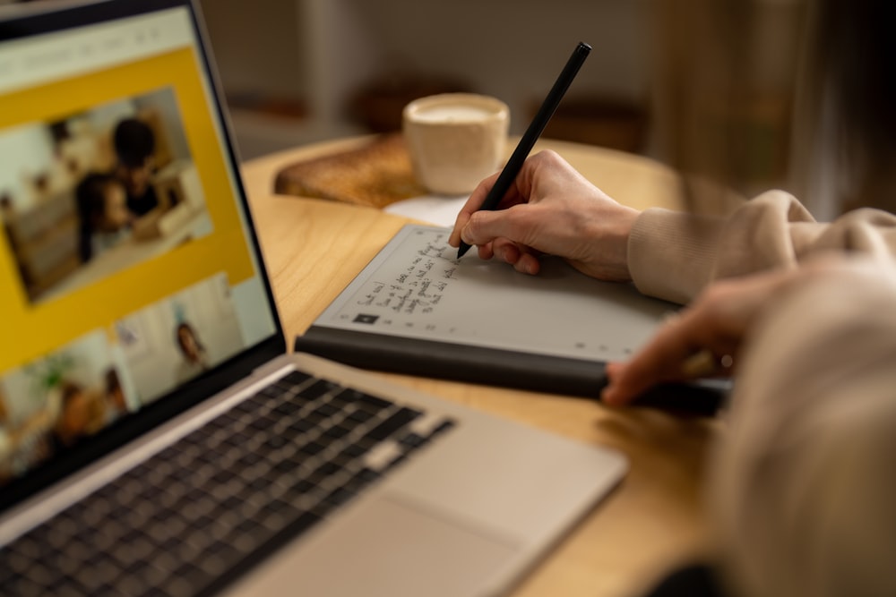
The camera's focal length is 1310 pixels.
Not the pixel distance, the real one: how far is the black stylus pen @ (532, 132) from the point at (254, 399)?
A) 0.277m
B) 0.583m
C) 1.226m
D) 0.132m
A

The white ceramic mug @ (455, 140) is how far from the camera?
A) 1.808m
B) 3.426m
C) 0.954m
C

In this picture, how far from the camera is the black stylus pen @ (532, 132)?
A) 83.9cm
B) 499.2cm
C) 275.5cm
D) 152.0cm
A

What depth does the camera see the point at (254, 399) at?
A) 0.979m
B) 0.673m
B

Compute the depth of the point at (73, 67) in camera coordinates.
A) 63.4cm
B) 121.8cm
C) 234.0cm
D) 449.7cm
A

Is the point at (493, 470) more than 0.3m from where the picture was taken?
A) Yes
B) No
A

